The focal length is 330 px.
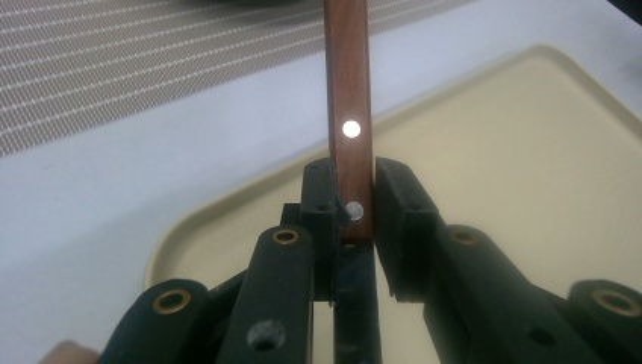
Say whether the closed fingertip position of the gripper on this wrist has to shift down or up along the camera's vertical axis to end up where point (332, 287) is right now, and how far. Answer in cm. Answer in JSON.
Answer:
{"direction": "down", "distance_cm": 2.3}

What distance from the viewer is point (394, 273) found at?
0.080 meters

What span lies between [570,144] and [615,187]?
0.144 feet

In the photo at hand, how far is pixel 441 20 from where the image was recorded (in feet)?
0.974

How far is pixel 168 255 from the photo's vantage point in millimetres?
135

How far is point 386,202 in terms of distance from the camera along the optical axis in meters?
0.087

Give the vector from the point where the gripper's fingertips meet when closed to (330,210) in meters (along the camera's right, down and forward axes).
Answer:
(-0.008, 0.004, -0.035)

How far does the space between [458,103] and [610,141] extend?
0.146m

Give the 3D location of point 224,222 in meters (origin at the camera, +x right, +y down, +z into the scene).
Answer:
(-0.045, 0.019, 0.153)

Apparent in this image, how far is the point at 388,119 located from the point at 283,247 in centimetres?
15.5

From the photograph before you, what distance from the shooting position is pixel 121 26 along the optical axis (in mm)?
197

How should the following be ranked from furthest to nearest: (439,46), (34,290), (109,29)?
(439,46) > (109,29) > (34,290)

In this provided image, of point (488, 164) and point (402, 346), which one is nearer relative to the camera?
point (402, 346)

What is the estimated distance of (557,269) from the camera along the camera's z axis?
0.659ft

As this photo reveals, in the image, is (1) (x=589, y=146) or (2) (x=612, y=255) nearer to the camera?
(2) (x=612, y=255)

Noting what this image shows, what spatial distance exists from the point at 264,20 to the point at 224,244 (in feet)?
0.544

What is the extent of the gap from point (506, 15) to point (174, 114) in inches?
13.36

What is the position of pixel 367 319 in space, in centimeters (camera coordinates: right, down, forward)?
(1.2, 3.5, 8.4)

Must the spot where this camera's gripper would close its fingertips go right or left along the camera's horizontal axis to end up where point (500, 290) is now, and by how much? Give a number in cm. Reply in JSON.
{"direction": "right", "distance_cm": 2.1}

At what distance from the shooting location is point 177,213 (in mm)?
156

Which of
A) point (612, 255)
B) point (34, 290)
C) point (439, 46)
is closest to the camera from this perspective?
point (34, 290)

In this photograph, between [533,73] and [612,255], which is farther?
[533,73]

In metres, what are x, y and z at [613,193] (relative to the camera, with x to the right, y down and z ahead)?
(0.219, 0.008, 0.244)

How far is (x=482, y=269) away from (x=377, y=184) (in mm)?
40

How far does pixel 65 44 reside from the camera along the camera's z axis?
0.593 ft

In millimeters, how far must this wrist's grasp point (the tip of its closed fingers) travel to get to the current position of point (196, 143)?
103

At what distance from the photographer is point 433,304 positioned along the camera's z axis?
7.4cm
